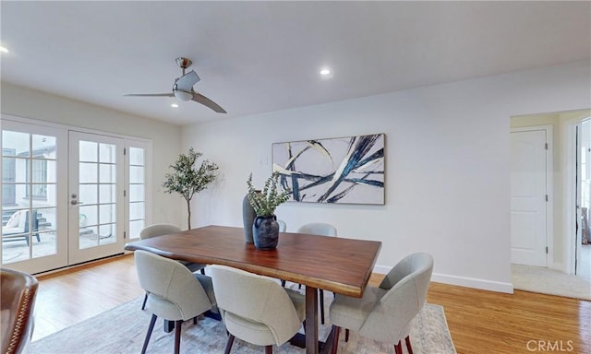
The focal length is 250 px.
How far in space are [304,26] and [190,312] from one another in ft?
7.23

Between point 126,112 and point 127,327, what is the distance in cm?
359

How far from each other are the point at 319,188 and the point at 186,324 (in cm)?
235

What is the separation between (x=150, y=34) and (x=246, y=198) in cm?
154

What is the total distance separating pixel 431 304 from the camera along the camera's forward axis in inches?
101

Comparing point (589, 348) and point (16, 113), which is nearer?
point (589, 348)

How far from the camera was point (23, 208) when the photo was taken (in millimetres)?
3221

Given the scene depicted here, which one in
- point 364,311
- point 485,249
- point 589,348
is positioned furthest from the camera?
point 485,249

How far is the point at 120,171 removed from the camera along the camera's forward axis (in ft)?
14.3

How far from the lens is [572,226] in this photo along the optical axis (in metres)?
3.15

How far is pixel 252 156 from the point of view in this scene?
4469 millimetres

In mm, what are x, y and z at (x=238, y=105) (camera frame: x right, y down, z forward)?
(-889, -1121, 3926)

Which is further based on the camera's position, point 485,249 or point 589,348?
point 485,249

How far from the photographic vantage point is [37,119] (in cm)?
335

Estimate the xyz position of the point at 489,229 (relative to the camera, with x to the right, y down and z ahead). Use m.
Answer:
(2.24, 0.60, 2.89)

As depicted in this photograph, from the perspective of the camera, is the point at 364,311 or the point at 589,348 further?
the point at 589,348

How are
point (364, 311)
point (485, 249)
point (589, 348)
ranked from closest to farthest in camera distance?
point (364, 311), point (589, 348), point (485, 249)

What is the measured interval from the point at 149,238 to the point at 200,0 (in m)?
2.17

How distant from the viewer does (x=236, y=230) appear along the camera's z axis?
2.68 metres

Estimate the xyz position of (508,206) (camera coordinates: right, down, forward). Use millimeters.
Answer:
(2374, 335, 2797)

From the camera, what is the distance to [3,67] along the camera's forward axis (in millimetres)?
2637

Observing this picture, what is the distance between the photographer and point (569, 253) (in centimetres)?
325

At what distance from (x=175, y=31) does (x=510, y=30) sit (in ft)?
8.75
